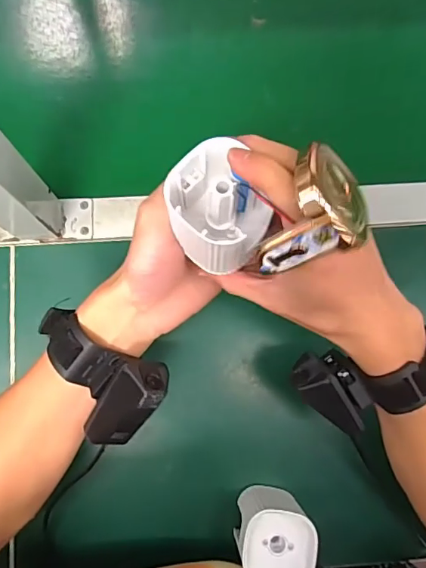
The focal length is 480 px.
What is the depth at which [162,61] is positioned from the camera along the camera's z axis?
0.49 m

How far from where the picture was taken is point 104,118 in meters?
0.48

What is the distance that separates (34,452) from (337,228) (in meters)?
0.26

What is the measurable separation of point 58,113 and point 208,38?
0.18 meters

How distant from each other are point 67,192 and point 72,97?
103 mm

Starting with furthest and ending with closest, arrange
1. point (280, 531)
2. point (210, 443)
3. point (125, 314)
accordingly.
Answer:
point (210, 443)
point (280, 531)
point (125, 314)

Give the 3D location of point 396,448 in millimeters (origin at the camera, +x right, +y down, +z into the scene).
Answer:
(135, 121, 369)

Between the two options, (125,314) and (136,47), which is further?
(136,47)

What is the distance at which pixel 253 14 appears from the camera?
49.8 cm

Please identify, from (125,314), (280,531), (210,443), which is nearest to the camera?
(125,314)

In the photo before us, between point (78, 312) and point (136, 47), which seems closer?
point (78, 312)

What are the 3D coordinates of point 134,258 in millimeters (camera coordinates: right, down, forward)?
(-49, -16, 291)

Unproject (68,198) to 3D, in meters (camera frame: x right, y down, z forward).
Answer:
(-0.139, -0.083, 0.450)

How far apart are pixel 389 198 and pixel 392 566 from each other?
0.34m

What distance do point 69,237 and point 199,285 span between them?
180 mm

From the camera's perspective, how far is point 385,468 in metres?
0.40

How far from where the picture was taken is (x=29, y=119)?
46.2cm

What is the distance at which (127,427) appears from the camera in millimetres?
318

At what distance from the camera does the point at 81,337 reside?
31.2 centimetres

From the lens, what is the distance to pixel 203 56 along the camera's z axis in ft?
1.62

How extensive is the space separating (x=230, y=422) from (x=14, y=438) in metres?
0.20

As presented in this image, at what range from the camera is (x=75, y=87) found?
1.560ft
